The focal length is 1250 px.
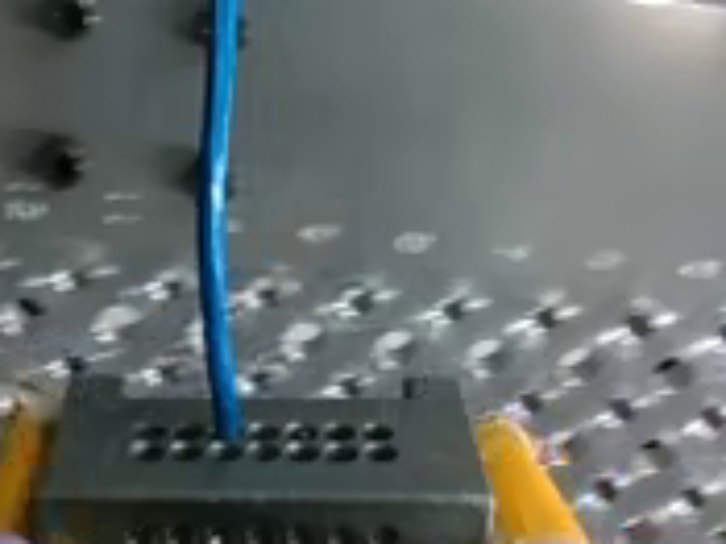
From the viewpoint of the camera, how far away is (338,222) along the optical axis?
257 millimetres

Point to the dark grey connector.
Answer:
(259, 504)

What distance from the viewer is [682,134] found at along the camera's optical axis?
0.847ft

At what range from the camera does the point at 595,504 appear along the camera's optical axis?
0.288 meters

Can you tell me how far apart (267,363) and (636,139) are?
8.9 centimetres

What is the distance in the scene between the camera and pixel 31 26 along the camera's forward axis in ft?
0.776

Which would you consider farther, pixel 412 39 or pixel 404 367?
pixel 404 367

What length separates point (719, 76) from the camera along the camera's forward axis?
0.255 meters

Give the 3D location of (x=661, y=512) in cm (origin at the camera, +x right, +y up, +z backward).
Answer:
(6.7, -5.4, -28.9)

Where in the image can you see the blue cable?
(221, 151)

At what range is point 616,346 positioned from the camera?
27.4cm

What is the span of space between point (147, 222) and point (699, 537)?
0.145m

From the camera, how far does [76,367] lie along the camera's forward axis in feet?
0.862

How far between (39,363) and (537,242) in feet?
0.354

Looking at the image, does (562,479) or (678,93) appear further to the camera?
(562,479)

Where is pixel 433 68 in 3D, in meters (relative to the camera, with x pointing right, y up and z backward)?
(0.014, 0.040, -0.248)

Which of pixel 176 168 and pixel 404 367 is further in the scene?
pixel 404 367

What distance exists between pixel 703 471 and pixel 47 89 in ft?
0.542

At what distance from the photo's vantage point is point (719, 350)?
0.906 ft
